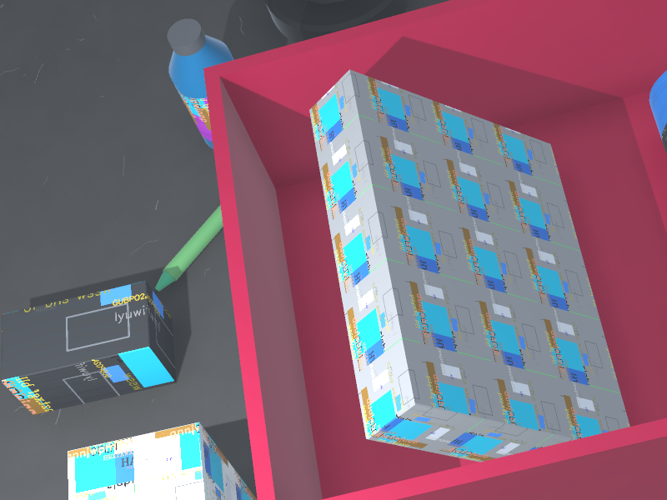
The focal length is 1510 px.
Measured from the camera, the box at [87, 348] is 122 centimeters away.
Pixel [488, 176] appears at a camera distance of 117 centimeters.
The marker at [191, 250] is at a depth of 131 centimeters.
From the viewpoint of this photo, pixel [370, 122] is 111 centimeters away.
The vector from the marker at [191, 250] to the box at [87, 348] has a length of 14 centimeters.
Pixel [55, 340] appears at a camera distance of 123 centimeters.
